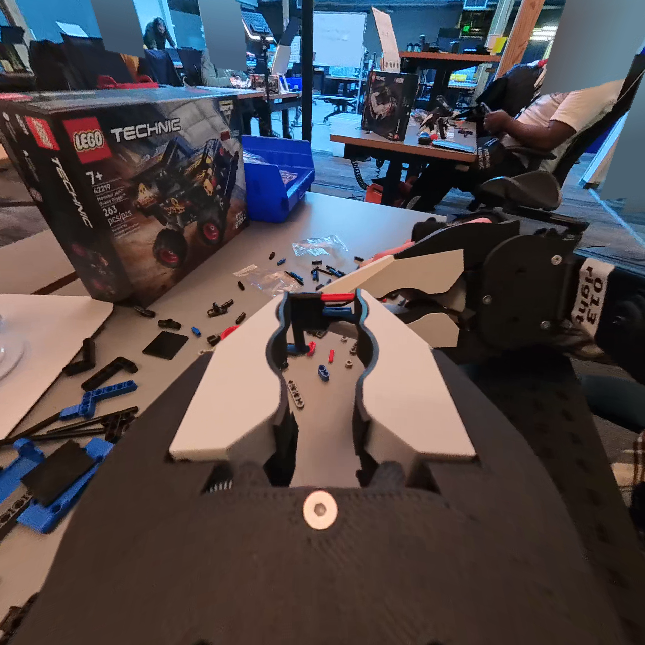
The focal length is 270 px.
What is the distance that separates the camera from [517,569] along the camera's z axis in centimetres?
4.2

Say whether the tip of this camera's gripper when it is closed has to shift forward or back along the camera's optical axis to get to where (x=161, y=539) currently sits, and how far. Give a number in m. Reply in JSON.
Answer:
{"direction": "back", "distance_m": 0.106}

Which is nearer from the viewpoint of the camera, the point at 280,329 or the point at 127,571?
the point at 127,571

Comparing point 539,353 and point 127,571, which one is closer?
point 127,571

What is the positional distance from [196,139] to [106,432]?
0.329m

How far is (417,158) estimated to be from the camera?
1421 millimetres

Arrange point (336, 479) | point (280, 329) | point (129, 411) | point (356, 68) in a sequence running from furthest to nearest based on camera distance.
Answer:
1. point (356, 68)
2. point (129, 411)
3. point (336, 479)
4. point (280, 329)

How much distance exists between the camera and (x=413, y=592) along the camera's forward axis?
1.58 inches

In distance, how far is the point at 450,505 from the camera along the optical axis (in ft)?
0.164

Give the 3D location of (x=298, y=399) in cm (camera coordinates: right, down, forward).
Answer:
(-2.2, 6.9, 24.5)

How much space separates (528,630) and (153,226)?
1.240 feet

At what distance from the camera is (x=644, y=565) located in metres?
0.158

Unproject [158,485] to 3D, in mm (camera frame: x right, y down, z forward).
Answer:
(-34, 34, 56)

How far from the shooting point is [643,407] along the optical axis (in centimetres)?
34.6

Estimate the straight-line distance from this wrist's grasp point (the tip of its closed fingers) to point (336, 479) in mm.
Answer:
143

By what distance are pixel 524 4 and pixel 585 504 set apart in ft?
13.569

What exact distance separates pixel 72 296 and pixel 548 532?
1.495 feet

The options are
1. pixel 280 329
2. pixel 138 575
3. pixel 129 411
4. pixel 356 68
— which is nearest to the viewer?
pixel 138 575

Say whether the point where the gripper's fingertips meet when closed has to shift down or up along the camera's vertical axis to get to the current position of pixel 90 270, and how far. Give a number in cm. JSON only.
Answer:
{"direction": "up", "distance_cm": 4.2}

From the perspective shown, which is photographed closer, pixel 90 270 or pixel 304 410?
pixel 304 410

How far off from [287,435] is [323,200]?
0.549 meters

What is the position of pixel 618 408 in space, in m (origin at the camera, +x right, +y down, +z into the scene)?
(0.379, 0.110, 0.346)

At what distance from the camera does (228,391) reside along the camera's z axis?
0.255ft

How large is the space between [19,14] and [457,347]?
7.417 metres

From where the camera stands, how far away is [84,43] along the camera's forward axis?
2165 millimetres

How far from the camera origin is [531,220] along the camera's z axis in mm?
461

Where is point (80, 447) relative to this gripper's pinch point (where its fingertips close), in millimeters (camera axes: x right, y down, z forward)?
(-187, 112, 58)
